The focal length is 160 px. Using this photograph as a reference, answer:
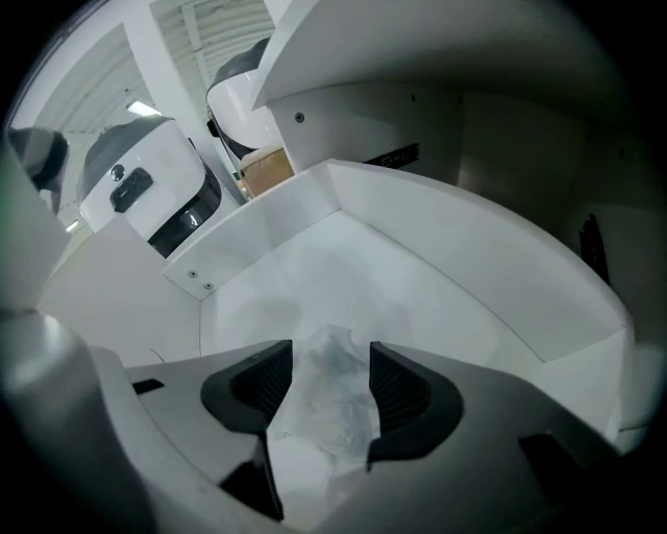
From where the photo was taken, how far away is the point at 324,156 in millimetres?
219

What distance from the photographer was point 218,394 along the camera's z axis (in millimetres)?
42

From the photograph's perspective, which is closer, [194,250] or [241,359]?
[241,359]

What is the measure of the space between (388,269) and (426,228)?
0.06 metres

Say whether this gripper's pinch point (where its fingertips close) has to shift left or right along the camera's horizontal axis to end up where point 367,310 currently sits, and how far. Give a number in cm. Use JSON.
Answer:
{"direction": "right", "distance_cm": 3.9}

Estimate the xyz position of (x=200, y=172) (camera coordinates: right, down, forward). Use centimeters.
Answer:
(-51.2, -35.8, 44.8)

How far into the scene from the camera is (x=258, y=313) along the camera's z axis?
179 mm

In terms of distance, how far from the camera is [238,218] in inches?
7.42

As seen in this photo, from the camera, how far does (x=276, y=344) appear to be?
0.323ft

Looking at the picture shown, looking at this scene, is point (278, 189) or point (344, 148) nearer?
point (278, 189)

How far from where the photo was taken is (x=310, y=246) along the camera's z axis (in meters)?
0.22

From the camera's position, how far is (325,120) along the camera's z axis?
0.18 m

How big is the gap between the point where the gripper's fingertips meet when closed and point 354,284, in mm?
72

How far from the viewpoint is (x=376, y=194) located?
156 millimetres

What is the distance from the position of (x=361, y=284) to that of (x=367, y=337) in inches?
2.13

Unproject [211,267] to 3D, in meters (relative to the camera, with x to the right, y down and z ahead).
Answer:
(-0.184, 0.003, 0.203)

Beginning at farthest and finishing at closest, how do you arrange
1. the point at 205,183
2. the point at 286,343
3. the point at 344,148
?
the point at 205,183
the point at 344,148
the point at 286,343

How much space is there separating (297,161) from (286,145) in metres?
0.03

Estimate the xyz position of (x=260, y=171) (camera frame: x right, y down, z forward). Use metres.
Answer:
(-0.150, -0.192, 0.278)

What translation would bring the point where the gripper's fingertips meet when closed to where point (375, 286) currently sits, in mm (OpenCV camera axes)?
(50, -32, 47)

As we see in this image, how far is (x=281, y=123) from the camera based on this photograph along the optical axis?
0.535 feet

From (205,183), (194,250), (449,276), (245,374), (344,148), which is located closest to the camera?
(245,374)

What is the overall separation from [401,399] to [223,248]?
0.25 metres

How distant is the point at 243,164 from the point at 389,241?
0.33 meters

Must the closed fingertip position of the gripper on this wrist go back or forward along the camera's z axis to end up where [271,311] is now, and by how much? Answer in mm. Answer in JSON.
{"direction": "forward", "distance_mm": 68}

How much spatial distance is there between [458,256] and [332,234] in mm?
158

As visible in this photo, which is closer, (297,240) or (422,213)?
(422,213)
